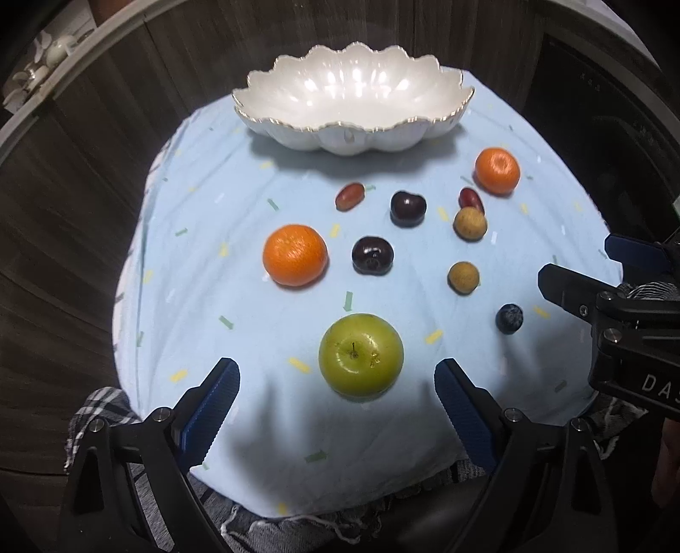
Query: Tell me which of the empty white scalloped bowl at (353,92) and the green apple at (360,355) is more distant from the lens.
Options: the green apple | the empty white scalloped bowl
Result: the empty white scalloped bowl
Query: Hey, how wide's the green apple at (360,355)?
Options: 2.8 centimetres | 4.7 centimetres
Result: 4.7 centimetres
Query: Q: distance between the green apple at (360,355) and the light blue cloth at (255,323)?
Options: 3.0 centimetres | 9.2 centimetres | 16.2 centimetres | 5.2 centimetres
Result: 9.2 centimetres
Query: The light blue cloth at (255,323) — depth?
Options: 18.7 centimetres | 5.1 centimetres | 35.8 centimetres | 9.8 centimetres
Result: 18.7 centimetres
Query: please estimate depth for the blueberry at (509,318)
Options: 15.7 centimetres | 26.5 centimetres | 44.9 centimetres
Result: 15.7 centimetres
